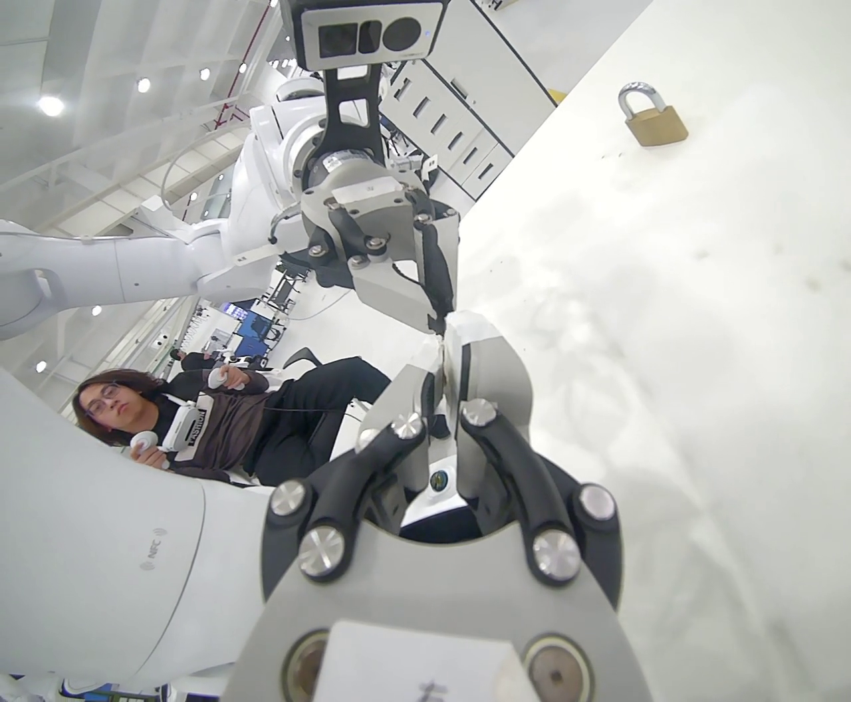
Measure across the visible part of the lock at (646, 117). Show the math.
True span ≈ 3.5 cm
Opposite edges: (629, 129), (666, 105)
Span in the image = √((666 - 629)² + (129 - 105)²) = 44 px
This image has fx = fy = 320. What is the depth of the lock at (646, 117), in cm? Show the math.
Distance = focal length × true span / span in the image = 320 × 3.5 / 44 = 25.5 cm
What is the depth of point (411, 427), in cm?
9.0
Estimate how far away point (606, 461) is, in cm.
20.0
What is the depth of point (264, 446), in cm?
137.9
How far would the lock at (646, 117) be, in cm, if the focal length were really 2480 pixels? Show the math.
Distance = focal length × true span / span in the image = 2480 × 3.5 / 44 = 197.3 cm
